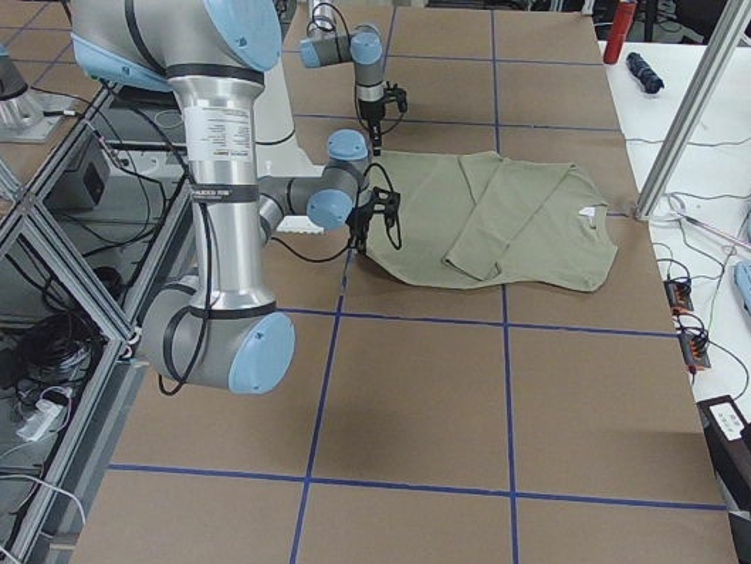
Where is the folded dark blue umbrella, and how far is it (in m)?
(650, 81), 1.977 m
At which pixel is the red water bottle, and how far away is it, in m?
(621, 24), 1.995 m
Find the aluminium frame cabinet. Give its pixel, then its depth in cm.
(61, 301), 210.2 cm
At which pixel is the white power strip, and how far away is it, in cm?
(40, 422), 185.9 cm
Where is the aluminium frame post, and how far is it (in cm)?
(731, 23), 101.6 cm
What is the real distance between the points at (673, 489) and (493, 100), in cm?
135.9
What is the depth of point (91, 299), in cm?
191.9
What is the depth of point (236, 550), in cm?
94.9
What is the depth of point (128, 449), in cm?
105.9
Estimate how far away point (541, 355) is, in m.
1.189
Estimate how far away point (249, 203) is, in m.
0.680
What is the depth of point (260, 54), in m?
0.623
